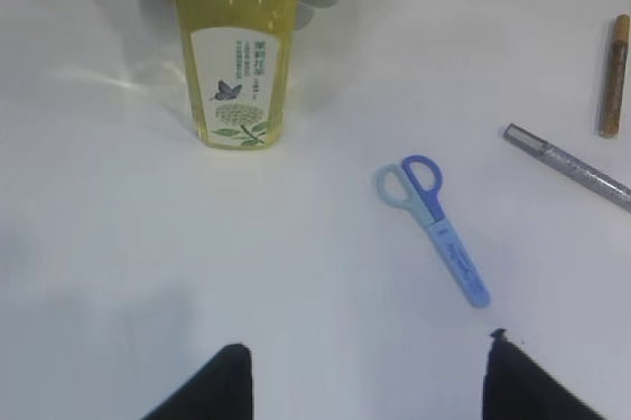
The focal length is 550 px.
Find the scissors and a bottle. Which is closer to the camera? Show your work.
Scissors: pixel (421, 204), depth ≈ 40.0 cm
Bottle: pixel (238, 28), depth ≈ 27.2 cm
Depths: 27.2 < 40.0
Closer to the camera: bottle
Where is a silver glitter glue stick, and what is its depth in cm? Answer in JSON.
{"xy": [554, 157], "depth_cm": 43.3}
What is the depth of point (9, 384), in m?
0.32
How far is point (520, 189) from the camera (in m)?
0.43
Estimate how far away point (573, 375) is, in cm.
38.6
